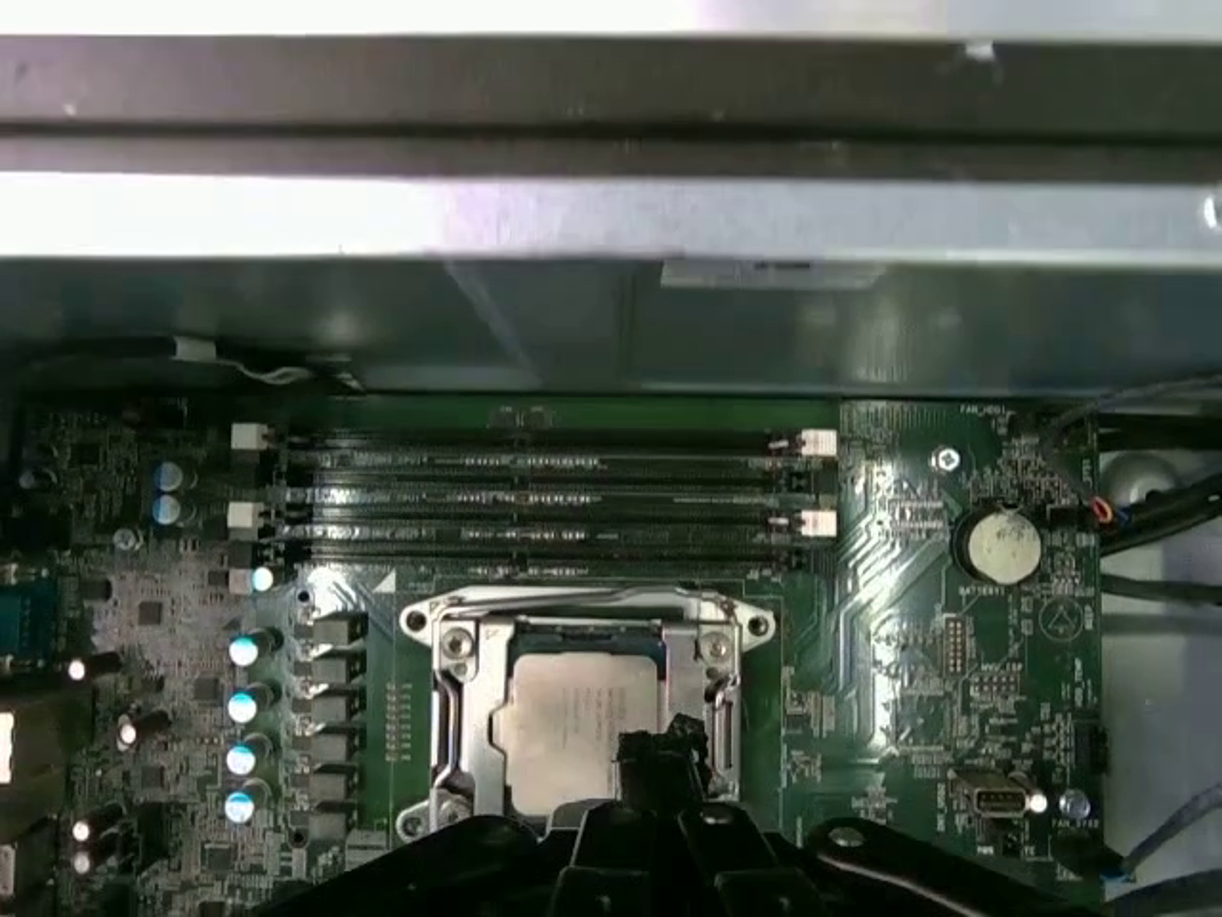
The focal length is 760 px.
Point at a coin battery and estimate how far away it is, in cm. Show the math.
Position in the image: (997, 545)
Opposite edges: (952, 529), (1040, 558)
Size in the image = √((1040 - 952)² + (558 - 529)²) = 93 px
Physical size ≈ 2.4 cm
Depth = focal length · physical size / size in the image = 760 · 2.4 / 93 = 19.6 cm
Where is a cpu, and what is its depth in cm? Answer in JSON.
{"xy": [577, 726], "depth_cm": 20.2}
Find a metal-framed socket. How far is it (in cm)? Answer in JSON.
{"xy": [461, 669], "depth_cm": 20.7}
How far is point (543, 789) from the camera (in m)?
0.202
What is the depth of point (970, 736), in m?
0.209
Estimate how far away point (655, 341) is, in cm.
14.9
